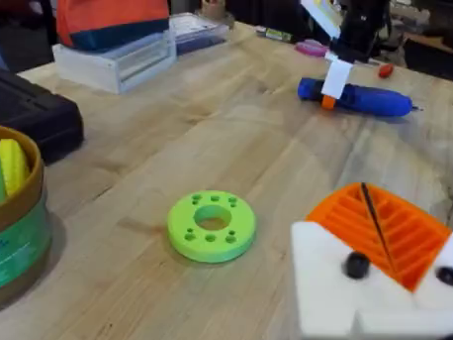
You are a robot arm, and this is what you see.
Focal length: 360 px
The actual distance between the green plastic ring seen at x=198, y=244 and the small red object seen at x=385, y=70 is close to 671mm.
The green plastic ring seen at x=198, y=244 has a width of 85mm.
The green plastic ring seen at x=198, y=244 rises 20mm from the table.
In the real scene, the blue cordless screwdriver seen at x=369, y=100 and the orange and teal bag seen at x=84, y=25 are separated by 468mm, point to point.
